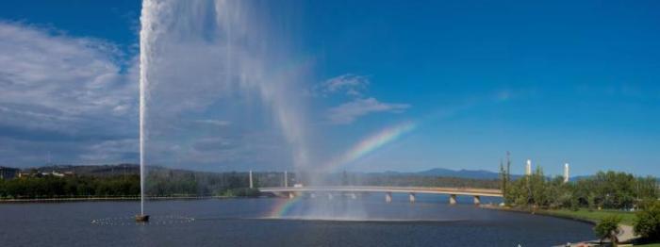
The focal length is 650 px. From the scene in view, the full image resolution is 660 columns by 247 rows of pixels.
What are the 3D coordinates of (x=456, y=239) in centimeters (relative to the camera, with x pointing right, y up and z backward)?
(1096, -1006, -5641)

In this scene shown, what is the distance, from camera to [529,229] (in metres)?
70.3

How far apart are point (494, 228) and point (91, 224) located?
142 ft

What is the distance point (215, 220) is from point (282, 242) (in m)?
28.4

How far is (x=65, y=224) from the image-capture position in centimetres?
6981

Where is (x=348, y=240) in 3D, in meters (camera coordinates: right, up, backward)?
(1.52, -9.69, -53.88)

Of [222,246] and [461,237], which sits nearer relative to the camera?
[222,246]

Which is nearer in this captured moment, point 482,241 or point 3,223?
point 482,241

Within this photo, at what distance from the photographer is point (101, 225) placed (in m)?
68.5

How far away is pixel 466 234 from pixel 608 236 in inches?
657

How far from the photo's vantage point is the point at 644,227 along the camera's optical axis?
47.7 meters

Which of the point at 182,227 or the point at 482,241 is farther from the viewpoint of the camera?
the point at 182,227

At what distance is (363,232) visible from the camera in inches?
2437

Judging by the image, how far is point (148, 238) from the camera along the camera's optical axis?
54.8m

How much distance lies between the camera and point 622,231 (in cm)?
5656

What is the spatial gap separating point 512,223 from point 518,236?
1849 centimetres

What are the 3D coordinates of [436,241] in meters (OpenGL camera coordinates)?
(8.82, -9.84, -54.25)

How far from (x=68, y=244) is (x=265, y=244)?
15.2 meters

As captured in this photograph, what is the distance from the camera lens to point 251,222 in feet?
245

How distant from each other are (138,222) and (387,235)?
2904cm

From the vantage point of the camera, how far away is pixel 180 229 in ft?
211

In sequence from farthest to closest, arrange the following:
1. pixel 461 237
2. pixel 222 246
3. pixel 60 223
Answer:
1. pixel 60 223
2. pixel 461 237
3. pixel 222 246

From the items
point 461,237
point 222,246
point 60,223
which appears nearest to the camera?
point 222,246
